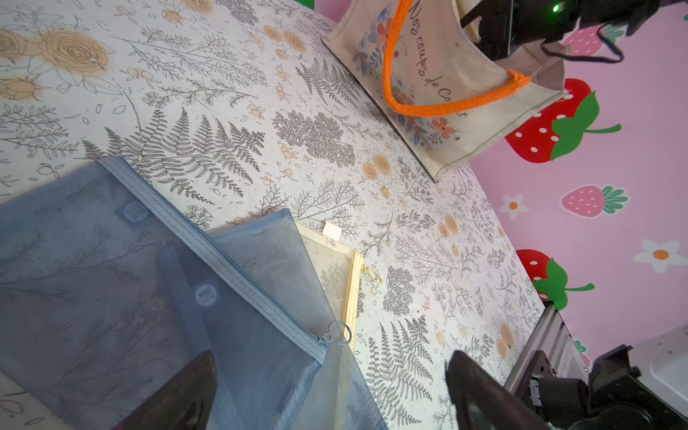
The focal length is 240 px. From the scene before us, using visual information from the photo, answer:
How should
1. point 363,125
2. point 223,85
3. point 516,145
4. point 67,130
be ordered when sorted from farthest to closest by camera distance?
1. point 516,145
2. point 363,125
3. point 223,85
4. point 67,130

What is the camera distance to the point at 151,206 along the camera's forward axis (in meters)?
0.18

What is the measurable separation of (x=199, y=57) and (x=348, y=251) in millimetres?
272

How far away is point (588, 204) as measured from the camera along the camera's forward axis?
0.51 meters

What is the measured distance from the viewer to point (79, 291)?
0.499 feet

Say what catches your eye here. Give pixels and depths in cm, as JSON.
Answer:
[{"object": "yellow-trimmed pouch", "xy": [335, 275], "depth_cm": 26.3}, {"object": "top blue pouch", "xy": [94, 260], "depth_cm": 16.2}]

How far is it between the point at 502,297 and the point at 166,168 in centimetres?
54.9

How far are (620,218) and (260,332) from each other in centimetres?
69.3

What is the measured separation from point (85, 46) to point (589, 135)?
0.79 meters

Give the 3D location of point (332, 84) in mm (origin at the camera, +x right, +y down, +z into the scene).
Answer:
(-6, -222, 411)

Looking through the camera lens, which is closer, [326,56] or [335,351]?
[335,351]

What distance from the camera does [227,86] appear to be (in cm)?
28.4

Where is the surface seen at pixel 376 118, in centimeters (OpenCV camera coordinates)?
(7.5, -18.2, 44.8)

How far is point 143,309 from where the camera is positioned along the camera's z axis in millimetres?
166

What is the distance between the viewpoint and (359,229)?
1.019ft

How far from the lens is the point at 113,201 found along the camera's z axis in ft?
0.58

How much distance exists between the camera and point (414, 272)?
1.110 feet

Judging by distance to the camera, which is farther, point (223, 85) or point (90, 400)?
point (223, 85)
